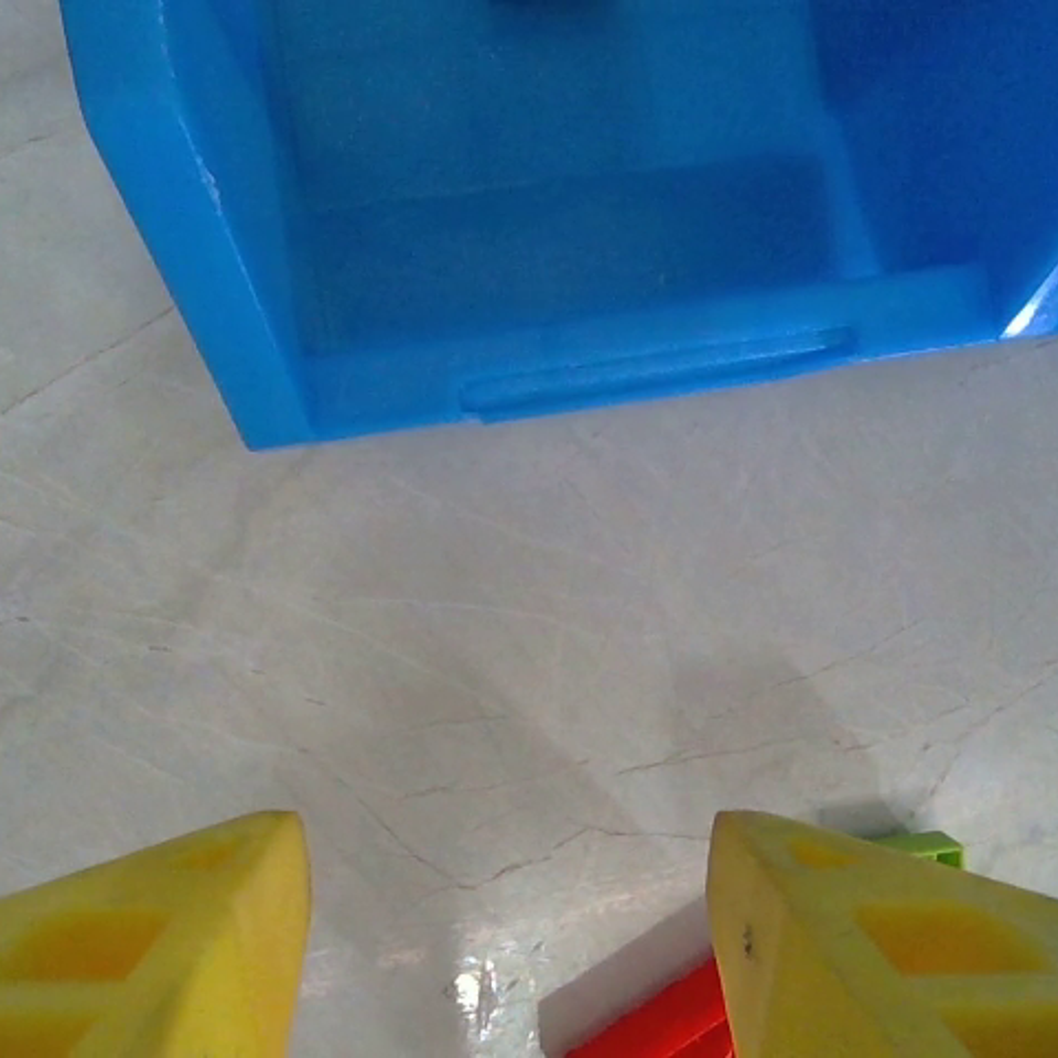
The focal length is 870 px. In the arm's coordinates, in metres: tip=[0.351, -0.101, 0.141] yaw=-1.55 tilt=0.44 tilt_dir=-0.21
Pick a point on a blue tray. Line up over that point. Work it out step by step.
Blue tray: pixel (417, 210)
Spot straight below the gripper: (452, 660)
Gap right in the image ≈ -0.008 m
Gap up in the image ≈ 0.107 m
Image right, in the arm's axes = (cos(yaw), sin(yaw)) = (cos(-1.55), sin(-1.55)) = (0.021, -1.000)
Image up, in the arm's axes = (-sin(yaw), cos(yaw)) = (1.000, 0.021)
Move = gap right × image right + gap up × image up = -0.008 × (0.021, -1.000) + 0.107 × (1.000, 0.021) = (0.107, 0.010) m
Target = tip + move = (0.351, -0.101) + (0.107, 0.010) = (0.458, -0.091) m
Distance to move = √(0.107² + 0.010²) = 0.107 m
Lined up already (within 0.02 m)? 0.107 ≥ 0.02, so no
